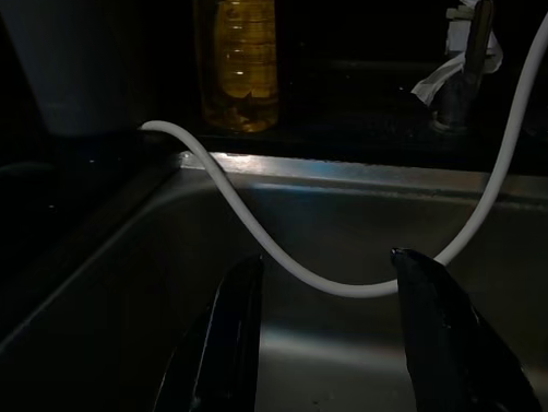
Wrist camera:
**Question:** Would you say the surface at (227,169) sits under 34 inches away from the camera? Answer yes or no.
**Answer:** Yes

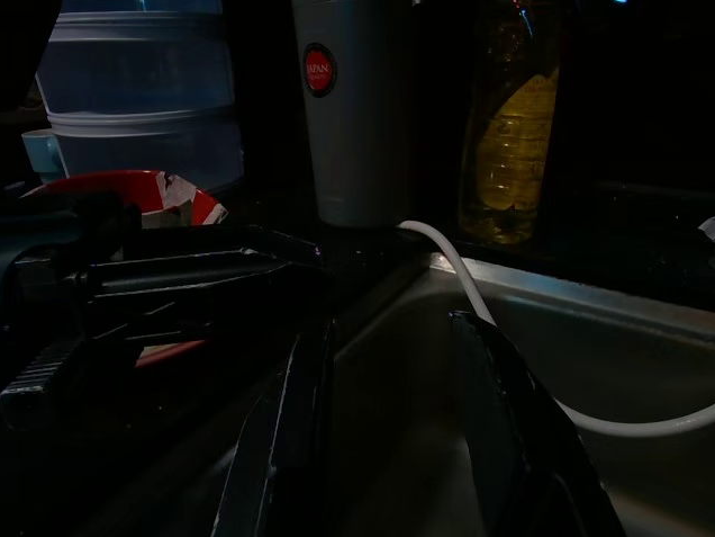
**Question:** Would you say the surface at (471,236) sits under 30 inches away from the camera? Answer yes or no.
**Answer:** Yes

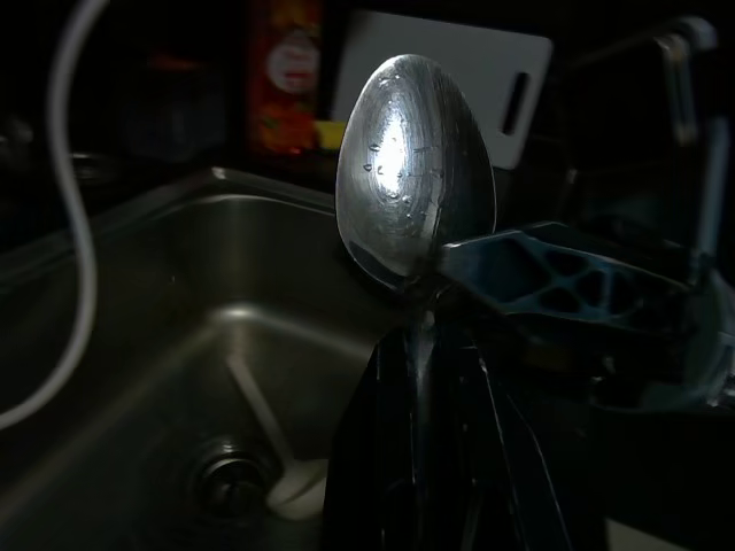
**Question:** Would you say the surface at (410,421) sits under 2 inches away from the camera? Answer yes or no.
**Answer:** No

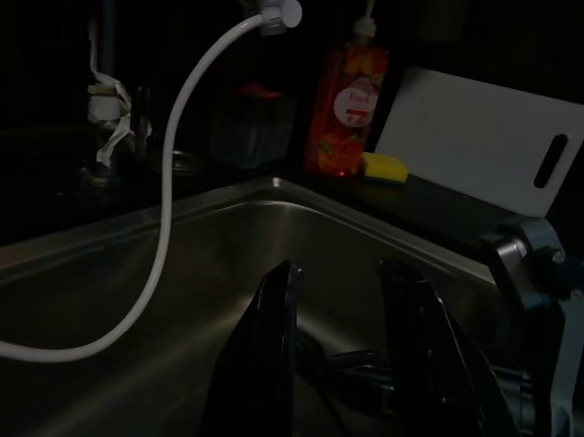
**Question:** Would you say the surface at (271,257) sits under 50 inches away from the camera? Answer yes or no.
**Answer:** Yes

